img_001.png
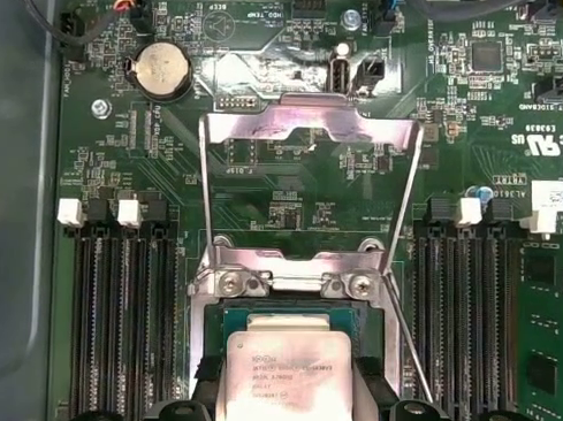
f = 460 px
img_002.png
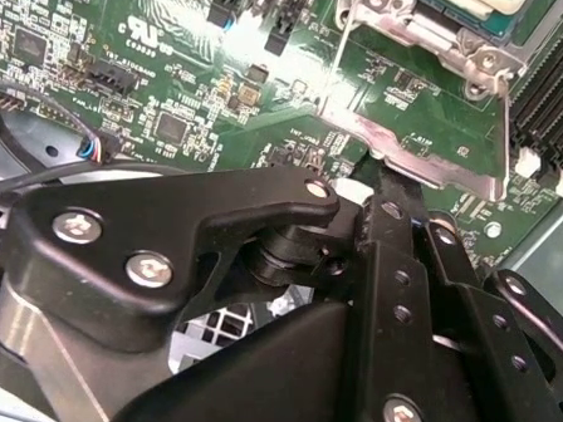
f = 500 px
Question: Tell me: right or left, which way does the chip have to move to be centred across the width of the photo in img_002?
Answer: Right.

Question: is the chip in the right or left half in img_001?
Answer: Right.

